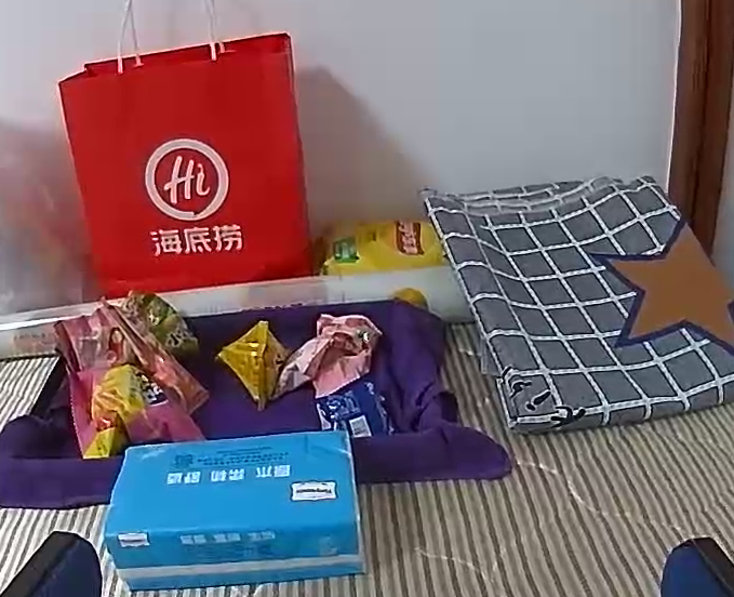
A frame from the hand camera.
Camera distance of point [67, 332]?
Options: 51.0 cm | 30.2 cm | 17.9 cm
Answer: 51.0 cm
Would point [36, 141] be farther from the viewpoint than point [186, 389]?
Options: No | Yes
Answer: Yes
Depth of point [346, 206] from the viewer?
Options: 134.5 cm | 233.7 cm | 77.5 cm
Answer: 77.5 cm
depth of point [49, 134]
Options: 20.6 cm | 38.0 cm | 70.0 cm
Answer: 70.0 cm
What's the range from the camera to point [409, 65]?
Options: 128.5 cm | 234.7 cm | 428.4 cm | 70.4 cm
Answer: 70.4 cm
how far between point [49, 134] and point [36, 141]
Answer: 2.0 cm
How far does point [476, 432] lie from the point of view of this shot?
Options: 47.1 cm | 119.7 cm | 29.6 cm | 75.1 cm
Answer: 47.1 cm
